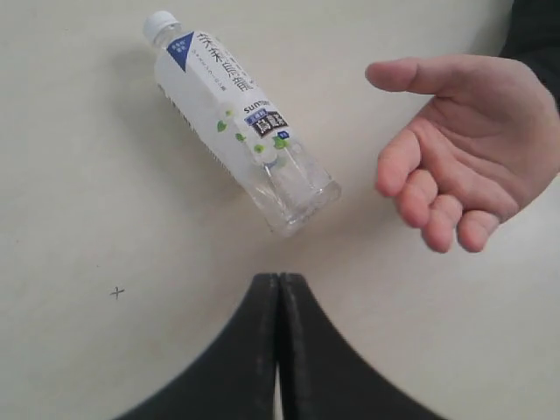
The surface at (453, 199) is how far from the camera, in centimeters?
around 23.6 centimeters
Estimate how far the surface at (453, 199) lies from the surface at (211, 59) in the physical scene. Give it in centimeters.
around 20.3 centimeters
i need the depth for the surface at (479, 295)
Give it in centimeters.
around 38.2 centimeters
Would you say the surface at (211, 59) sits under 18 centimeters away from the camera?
nope
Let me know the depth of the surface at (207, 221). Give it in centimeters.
around 35.2 centimeters
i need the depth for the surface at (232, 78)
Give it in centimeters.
around 32.7 centimeters
